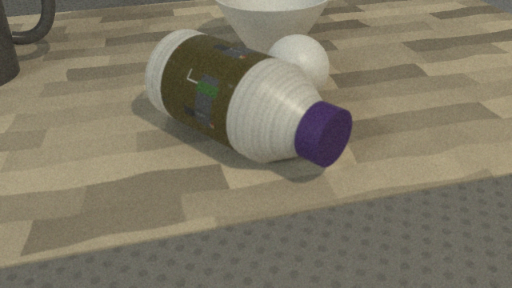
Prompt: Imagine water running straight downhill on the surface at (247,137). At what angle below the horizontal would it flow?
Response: ~89 deg.

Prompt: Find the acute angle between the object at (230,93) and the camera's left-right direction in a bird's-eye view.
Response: ~43 deg.

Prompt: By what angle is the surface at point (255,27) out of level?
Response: ~60 deg.

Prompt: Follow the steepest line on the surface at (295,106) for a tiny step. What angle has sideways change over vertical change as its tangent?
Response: ~48 deg.

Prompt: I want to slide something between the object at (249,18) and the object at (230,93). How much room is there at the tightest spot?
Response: ~0.055 m.

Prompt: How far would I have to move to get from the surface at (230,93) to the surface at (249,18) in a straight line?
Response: ~0.133 m.

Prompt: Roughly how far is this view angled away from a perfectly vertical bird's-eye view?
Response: ~56 deg.

